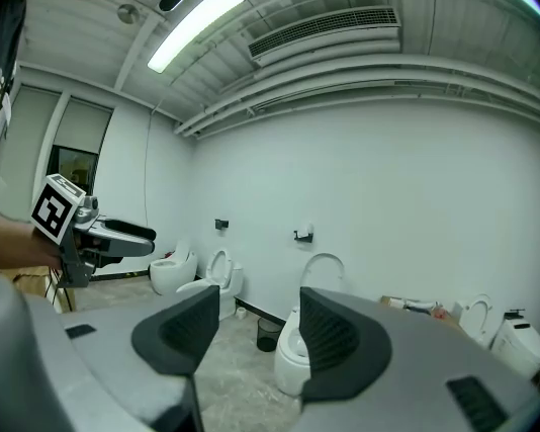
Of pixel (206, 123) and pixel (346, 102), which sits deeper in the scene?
Pixel (206, 123) is further away.
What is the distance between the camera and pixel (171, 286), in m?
1.68 m, roughly.
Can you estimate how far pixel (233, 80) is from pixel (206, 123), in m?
About 0.76 m apart.
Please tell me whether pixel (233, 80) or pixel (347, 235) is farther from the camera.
Pixel (233, 80) is further away.
